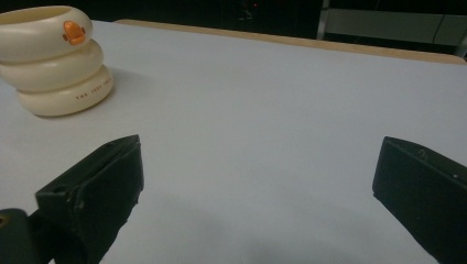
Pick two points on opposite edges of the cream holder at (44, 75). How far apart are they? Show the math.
Real size ≈ 2.9 cm
Edges: (50, 59), (57, 87)
Size in the image = sqrt((57 - 50)^2 + (87 - 59)^2) = 29 px
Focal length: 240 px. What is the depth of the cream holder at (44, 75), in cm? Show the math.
Depth = focal length * real size / size in the image = 240 * 2.9 / 29 = 24.0 cm
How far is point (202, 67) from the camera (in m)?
0.359
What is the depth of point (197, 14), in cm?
152.6
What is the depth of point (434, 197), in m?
0.066
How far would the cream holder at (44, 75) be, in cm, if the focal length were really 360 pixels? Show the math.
Depth = focal length * real size / size in the image = 360 * 2.9 / 29 = 36.0 cm
